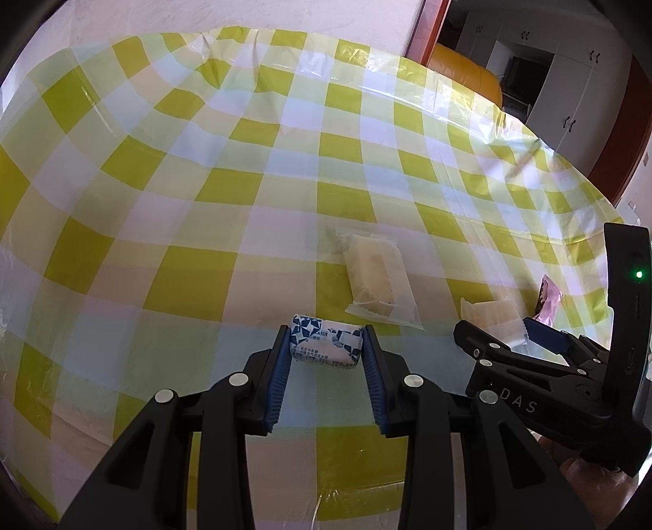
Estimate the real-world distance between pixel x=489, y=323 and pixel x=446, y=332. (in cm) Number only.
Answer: 3.5
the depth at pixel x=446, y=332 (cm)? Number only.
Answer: 16.6
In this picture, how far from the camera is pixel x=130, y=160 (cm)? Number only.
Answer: 17.2
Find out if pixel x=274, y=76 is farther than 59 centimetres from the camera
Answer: No
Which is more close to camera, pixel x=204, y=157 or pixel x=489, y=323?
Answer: pixel x=489, y=323
